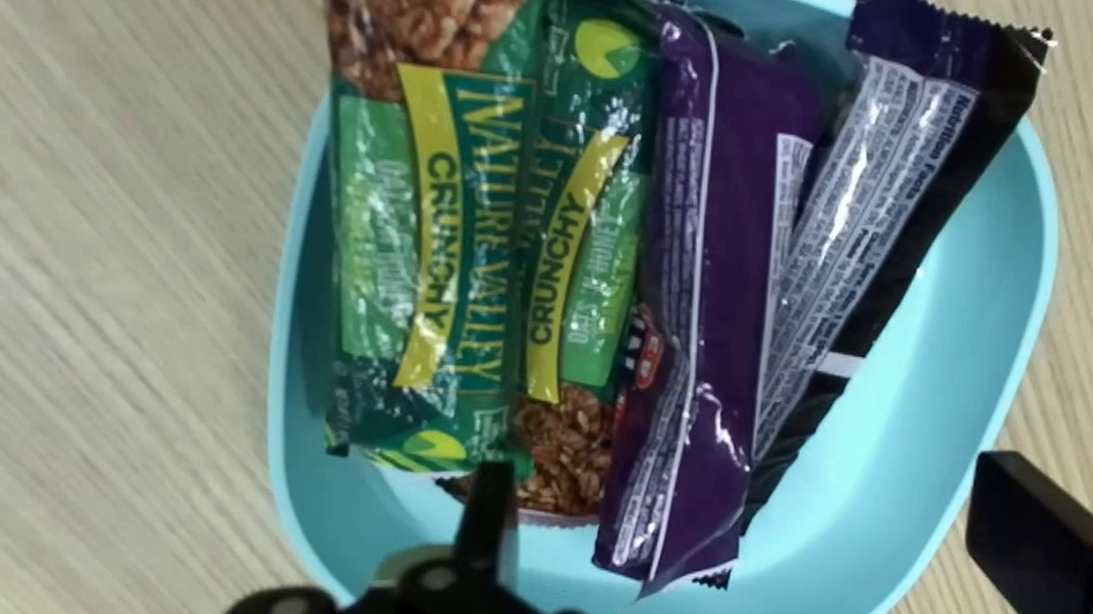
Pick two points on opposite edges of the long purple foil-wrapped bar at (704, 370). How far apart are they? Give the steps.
Actual size ≈ 13.0 cm
Opposite edges: (681, 578), (743, 41)
Size in pixels = √((743 - 681)² + (578 - 41)²) = 541 px
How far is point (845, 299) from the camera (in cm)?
20.8
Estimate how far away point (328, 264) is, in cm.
19.1
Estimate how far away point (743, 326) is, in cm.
19.9
